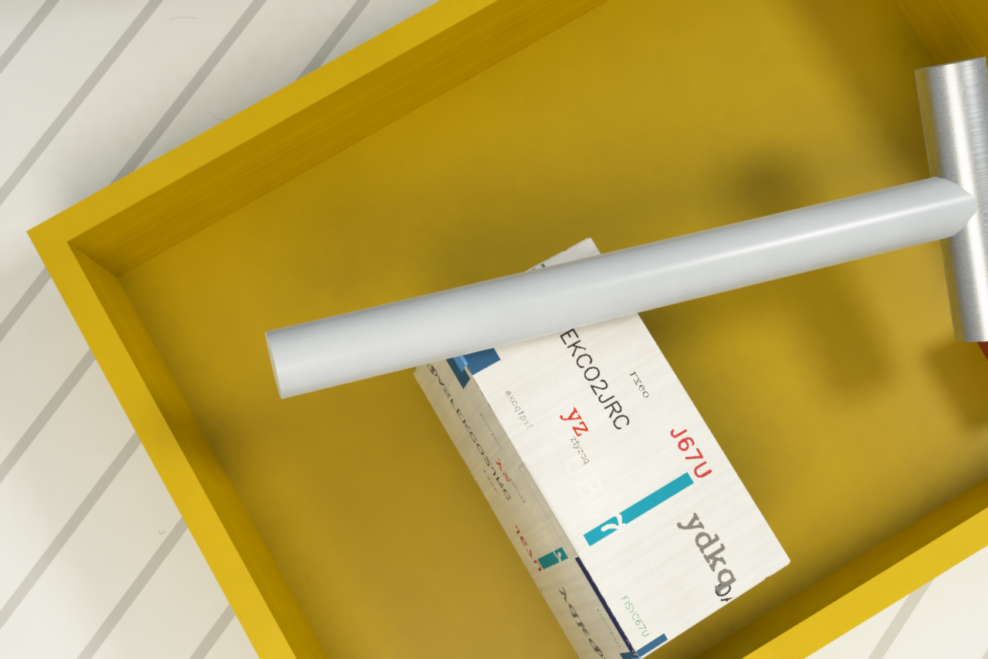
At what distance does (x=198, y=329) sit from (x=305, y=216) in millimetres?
70

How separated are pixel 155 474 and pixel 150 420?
0.258 ft

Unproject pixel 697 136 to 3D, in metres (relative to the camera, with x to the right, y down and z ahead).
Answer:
(0.094, -0.089, 0.621)

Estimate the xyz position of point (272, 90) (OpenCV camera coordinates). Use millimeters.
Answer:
(-104, -112, 629)

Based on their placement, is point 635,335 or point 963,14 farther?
point 963,14

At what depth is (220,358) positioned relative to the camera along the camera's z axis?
605 mm

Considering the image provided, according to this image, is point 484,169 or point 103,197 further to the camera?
point 484,169

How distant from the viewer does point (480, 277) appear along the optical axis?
611 millimetres

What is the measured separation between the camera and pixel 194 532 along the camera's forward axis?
20.52 inches

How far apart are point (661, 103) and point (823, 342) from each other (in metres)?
0.133

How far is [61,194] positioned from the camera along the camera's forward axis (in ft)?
2.039

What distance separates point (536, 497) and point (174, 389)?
0.183 meters

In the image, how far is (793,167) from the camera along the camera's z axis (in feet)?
2.029

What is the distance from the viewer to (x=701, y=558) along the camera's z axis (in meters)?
0.496

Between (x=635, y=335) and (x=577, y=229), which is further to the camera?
(x=577, y=229)

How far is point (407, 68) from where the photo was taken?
0.571 m

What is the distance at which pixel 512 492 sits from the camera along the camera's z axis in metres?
0.532
